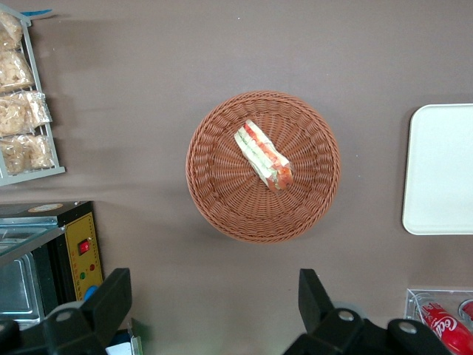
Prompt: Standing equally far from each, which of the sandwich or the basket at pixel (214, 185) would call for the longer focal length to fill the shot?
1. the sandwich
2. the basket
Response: 1. the sandwich

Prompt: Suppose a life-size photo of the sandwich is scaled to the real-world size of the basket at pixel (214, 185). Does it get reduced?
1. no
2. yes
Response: 1. no

